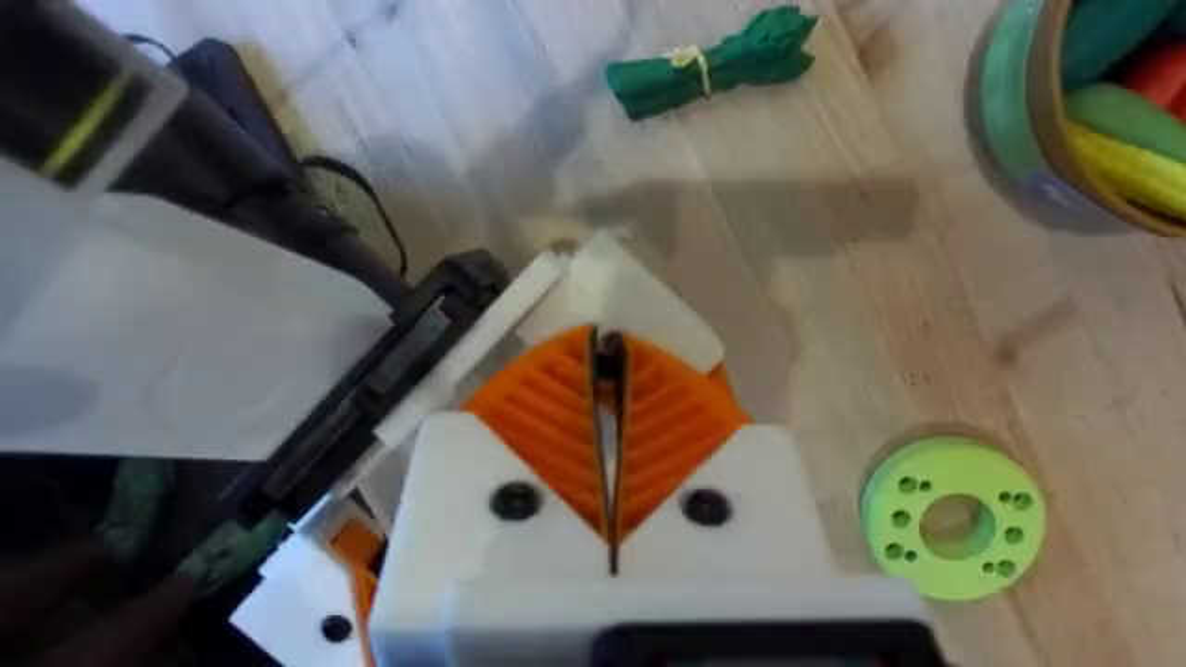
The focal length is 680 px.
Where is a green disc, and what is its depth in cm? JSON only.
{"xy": [946, 471], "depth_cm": 35.0}
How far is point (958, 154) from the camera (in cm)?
34.2
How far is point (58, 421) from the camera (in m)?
0.134
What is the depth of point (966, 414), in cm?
36.4
